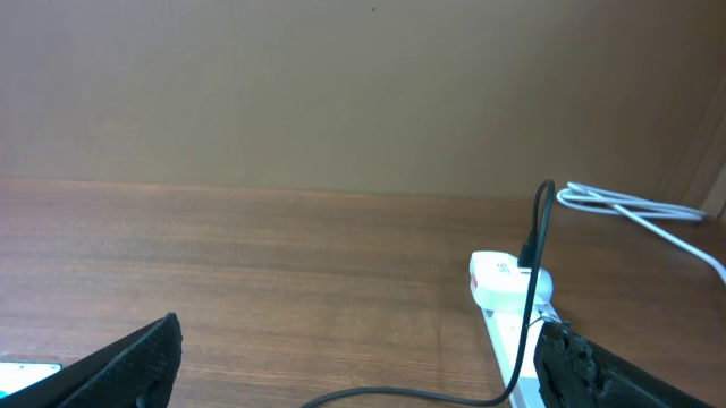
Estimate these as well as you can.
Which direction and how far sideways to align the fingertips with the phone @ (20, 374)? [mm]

273 mm left

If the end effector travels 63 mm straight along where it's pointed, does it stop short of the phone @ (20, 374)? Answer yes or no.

yes

